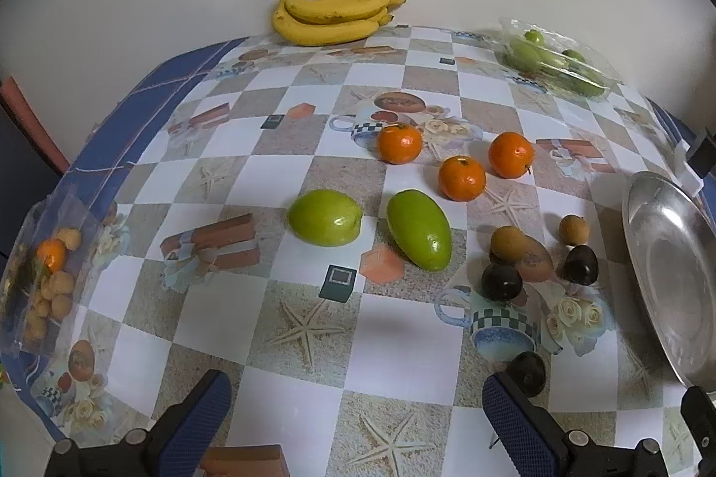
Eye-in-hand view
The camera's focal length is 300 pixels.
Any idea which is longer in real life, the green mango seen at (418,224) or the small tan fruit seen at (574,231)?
The green mango.
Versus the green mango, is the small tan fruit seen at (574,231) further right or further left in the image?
Right.
